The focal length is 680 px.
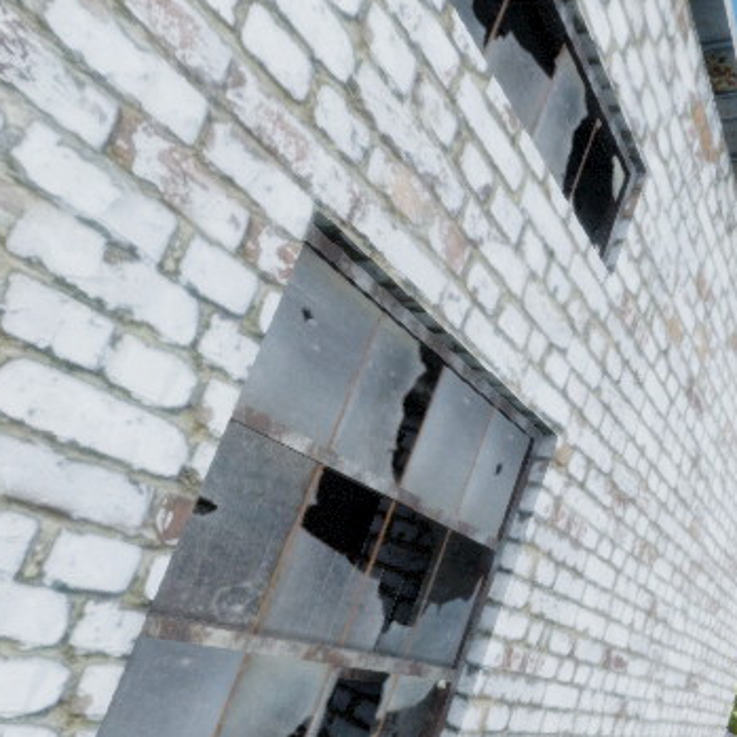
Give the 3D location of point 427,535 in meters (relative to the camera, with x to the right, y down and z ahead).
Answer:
(0.61, 1.71, 6.71)

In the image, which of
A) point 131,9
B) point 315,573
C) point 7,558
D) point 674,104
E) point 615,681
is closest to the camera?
point 7,558

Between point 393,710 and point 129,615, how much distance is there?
355 cm

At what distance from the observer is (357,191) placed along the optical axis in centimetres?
365

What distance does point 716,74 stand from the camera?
266 inches

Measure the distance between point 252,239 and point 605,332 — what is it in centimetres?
362

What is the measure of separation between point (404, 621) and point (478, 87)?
15.3 feet

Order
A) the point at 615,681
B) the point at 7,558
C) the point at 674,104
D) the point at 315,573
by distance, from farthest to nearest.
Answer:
the point at 315,573 > the point at 615,681 > the point at 674,104 > the point at 7,558

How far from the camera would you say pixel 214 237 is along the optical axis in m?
3.10

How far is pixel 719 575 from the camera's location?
9.61 meters

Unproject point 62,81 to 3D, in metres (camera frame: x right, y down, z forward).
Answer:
(-0.99, -0.92, 2.68)

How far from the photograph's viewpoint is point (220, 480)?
916 cm

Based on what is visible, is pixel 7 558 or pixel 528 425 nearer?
pixel 7 558

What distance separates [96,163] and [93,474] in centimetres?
112

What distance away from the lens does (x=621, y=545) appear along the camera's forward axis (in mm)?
6609

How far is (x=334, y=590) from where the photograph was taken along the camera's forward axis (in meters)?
7.93

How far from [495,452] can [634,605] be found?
111 inches

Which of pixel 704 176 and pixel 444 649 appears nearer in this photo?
pixel 444 649

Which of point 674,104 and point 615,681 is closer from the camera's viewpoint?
point 674,104

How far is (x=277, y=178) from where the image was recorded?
3308 millimetres

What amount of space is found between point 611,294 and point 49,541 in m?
4.72

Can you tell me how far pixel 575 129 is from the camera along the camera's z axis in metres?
7.61

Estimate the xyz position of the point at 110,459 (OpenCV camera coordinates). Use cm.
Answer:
(-99, 38, 282)
